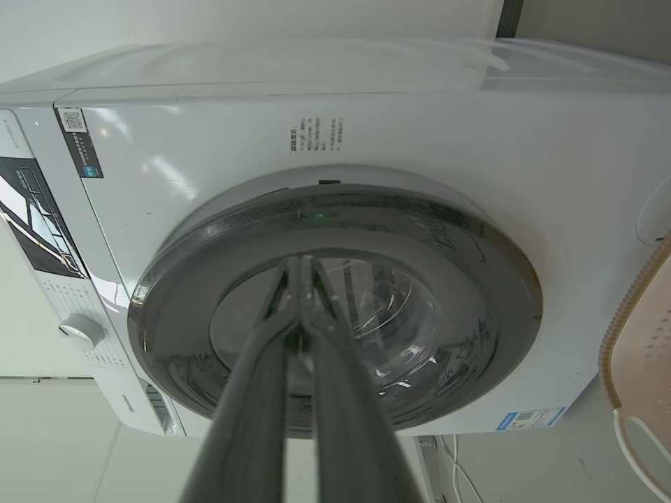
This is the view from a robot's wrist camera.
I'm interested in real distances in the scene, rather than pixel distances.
Going straight from the spot at (502, 79) to the spot at (174, 348) covers 0.459m.
Relative to the spot at (460, 213), the spot at (669, 154) is further back by 0.063m.
From the lens, the spot at (502, 79) is about 0.331m away.
